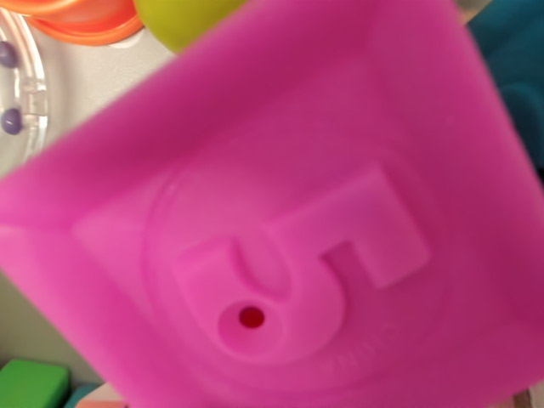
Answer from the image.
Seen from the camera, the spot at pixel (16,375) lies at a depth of 0.150 m.
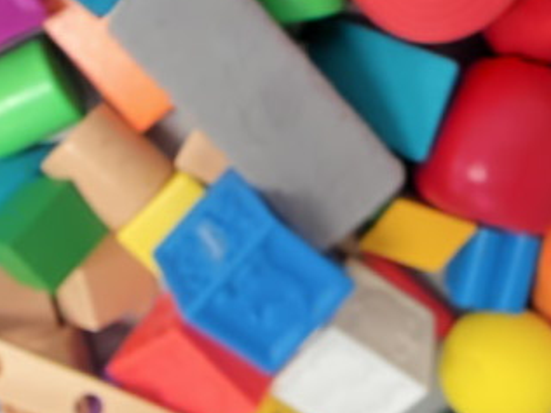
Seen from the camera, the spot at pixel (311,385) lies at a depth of 0.402 m.
